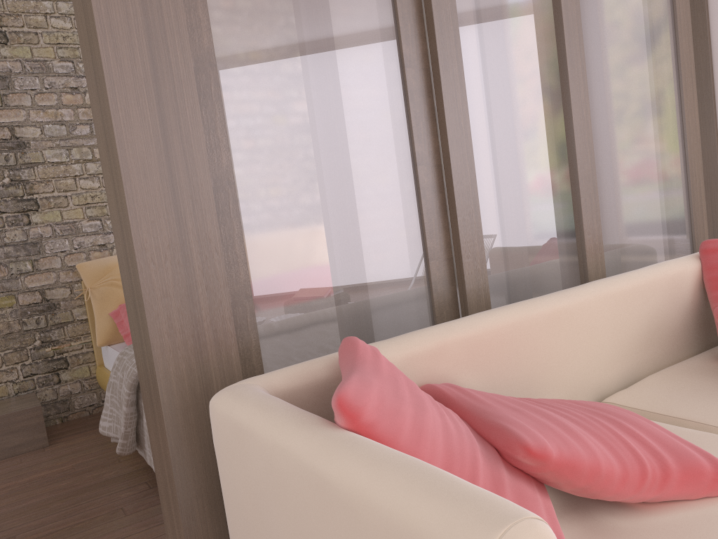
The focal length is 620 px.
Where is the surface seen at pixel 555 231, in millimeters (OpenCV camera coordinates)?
(704, -137, 2225)

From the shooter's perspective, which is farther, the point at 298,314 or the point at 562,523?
the point at 298,314

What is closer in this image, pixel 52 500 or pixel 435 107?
pixel 435 107

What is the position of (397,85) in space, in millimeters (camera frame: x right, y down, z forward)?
(119, -561, 1902)

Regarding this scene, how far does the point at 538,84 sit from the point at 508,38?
0.64 feet

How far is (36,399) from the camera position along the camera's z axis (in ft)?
11.8

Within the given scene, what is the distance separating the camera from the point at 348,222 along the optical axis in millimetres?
1813

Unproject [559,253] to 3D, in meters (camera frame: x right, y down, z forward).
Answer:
(0.72, -0.06, 2.24)

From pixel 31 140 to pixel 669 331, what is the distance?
363 centimetres

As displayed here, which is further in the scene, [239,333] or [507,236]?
[507,236]

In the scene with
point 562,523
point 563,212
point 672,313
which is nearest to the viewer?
point 562,523

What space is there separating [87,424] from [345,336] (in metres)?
2.67

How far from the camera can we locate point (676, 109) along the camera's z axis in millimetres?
2530

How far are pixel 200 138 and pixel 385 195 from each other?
0.63 m

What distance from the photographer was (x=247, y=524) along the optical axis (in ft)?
3.93

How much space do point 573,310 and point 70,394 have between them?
3306 millimetres

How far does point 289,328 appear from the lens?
1718 millimetres

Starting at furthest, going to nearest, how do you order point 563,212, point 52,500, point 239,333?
point 52,500 → point 563,212 → point 239,333

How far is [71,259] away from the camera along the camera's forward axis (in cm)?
392

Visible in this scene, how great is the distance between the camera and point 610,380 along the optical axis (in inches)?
75.2

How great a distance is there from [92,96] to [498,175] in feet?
4.11

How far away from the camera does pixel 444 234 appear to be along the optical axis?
6.53ft

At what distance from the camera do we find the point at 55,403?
12.8 feet
